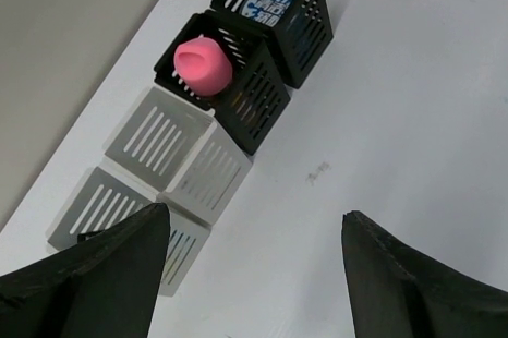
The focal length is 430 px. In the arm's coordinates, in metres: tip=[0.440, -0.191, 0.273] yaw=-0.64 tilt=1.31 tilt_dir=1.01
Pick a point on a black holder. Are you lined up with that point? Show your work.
Black holder: at (298, 40)
Where the gripper would land if it went straight down: (348, 304)
Offset right in the image ≈ -0.023 m
Offset up in the image ≈ 0.236 m
Image right, in the arm's axes = (cos(yaw), sin(yaw)) = (cos(-0.64), sin(-0.64)) = (0.802, -0.597)
Image up, in the arm's axes = (-sin(yaw), cos(yaw)) = (0.597, 0.802)
Move = offset right × image right + offset up × image up = -0.023 × (0.802, -0.597) + 0.236 × (0.597, 0.802) = (0.122, 0.203) m
New position = tip + move = (0.440, -0.191) + (0.122, 0.203) = (0.562, 0.012) m
Distance to move = √(0.122² + 0.203²) = 0.237 m
Lined up (within 0.02 m)? 0.237 ≥ 0.02, so no
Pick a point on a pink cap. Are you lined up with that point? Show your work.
Pink cap: at (201, 62)
Where the gripper would land if it went straight down: (348, 304)
Offset right in the image ≈ -0.089 m
Offset up in the image ≈ 0.175 m
Image right, in the arm's axes = (cos(yaw), sin(yaw)) = (cos(-0.64), sin(-0.64)) = (0.802, -0.597)
Image up, in the arm's axes = (-sin(yaw), cos(yaw)) = (0.597, 0.802)
Move = offset right × image right + offset up × image up = -0.089 × (0.802, -0.597) + 0.175 × (0.597, 0.802) = (0.033, 0.193) m
New position = tip + move = (0.440, -0.191) + (0.033, 0.193) = (0.473, 0.002) m
Distance to move = √(0.033² + 0.193²) = 0.196 m
Lined up (within 0.02 m)? 0.196 ≥ 0.02, so no
